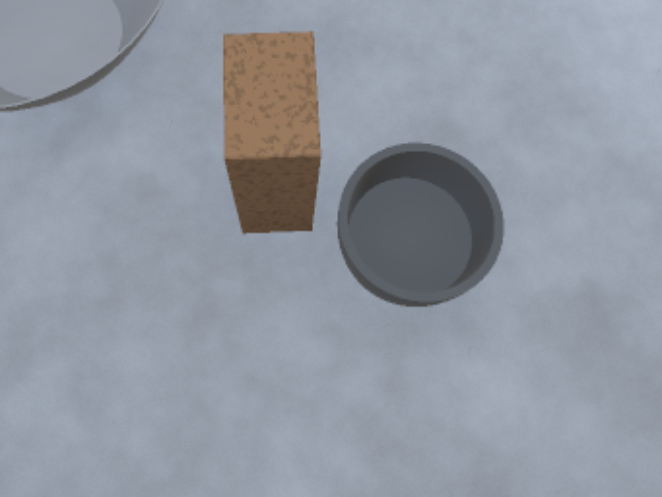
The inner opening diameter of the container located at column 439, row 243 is 77 millimetres.
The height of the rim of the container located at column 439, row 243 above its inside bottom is 34 millimetres.
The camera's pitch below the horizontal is 76 deg.
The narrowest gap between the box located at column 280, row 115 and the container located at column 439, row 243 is 13 millimetres.
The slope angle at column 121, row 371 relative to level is 0 deg.
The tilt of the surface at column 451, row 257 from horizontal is 0 deg.
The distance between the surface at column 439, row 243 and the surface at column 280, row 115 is 147 millimetres.
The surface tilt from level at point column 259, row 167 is 90 deg.
